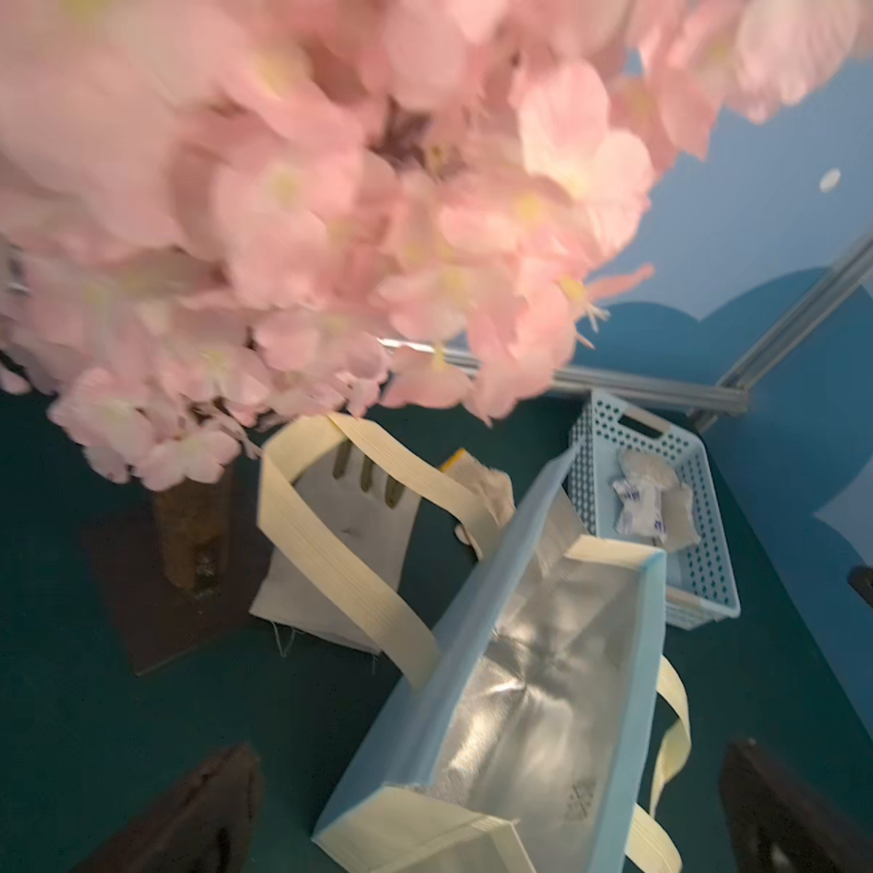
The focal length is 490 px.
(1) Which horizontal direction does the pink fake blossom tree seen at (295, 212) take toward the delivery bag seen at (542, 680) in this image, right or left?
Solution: right
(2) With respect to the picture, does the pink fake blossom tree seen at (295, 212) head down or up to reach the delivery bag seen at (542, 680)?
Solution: down
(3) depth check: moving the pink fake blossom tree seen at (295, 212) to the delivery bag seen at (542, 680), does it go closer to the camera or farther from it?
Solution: farther
